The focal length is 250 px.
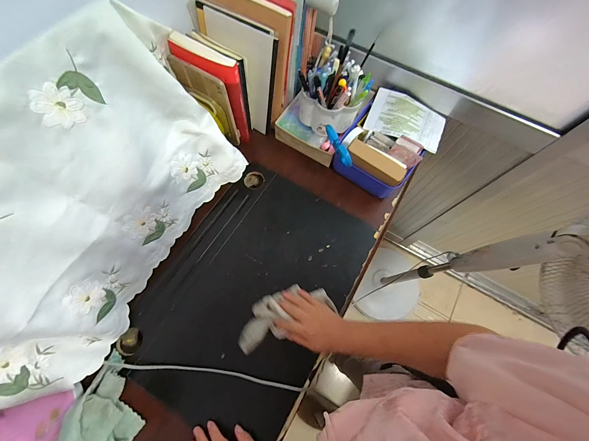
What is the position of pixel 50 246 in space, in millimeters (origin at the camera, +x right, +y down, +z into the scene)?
(-394, 43, 409)

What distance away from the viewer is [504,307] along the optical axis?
1.314 meters

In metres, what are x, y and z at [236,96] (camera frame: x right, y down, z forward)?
(-0.130, -0.276, 0.564)

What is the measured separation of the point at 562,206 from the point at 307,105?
31.90 inches

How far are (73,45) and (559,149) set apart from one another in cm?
103.5

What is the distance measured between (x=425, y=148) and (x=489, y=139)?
0.617 ft

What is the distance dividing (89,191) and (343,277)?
1.711 ft

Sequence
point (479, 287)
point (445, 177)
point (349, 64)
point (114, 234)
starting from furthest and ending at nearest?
point (479, 287), point (445, 177), point (349, 64), point (114, 234)

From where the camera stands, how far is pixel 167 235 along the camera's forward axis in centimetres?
56.0

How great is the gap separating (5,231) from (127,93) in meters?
0.277

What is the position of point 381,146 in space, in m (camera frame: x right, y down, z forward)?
(0.212, -0.181, 0.622)

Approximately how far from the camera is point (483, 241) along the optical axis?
1075mm

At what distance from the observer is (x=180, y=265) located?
58.6 centimetres

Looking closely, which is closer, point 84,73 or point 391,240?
point 84,73

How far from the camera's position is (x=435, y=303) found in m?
1.452

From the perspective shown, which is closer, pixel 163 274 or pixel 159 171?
pixel 159 171

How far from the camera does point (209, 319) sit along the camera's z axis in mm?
584

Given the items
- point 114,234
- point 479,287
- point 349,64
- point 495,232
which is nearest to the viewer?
point 114,234

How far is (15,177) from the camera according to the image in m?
0.359

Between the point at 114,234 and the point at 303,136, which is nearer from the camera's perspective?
the point at 114,234

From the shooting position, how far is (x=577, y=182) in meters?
0.668

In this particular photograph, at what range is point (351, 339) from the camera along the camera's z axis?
0.467m

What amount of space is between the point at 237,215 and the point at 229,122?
0.228 m
